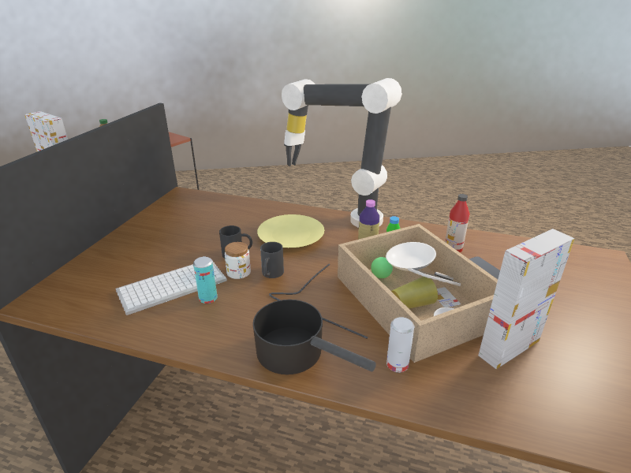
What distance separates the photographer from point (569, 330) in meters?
1.192

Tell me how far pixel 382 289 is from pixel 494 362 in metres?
0.318

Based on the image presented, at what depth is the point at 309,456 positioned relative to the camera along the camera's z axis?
1.741 m

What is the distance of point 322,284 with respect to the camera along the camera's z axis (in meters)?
1.371

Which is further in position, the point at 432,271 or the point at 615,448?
the point at 432,271

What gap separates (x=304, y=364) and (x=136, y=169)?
1.105 meters

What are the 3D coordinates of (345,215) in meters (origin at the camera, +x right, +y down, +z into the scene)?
(0.117, -0.083, 1.761)

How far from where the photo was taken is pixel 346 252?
1304 millimetres

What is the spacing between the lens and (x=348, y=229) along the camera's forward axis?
166.9cm

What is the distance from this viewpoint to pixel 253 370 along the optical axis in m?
1.071

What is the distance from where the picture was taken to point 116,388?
181.6 centimetres

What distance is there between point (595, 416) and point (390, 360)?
447 millimetres

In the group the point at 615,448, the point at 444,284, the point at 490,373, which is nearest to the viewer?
the point at 615,448

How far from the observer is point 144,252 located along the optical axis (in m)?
1.526

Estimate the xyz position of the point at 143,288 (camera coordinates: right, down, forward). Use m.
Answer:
(-0.513, 0.156, 1.322)

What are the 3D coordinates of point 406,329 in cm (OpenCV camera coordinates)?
(20.5, 21.1, 100.0)

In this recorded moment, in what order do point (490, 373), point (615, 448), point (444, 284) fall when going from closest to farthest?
point (615, 448) → point (490, 373) → point (444, 284)

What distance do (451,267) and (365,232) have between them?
1.015 ft

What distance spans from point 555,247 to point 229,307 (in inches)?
33.48

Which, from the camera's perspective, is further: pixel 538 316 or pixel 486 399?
pixel 538 316

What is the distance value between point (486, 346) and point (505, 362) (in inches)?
2.63

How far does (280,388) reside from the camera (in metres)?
1.030
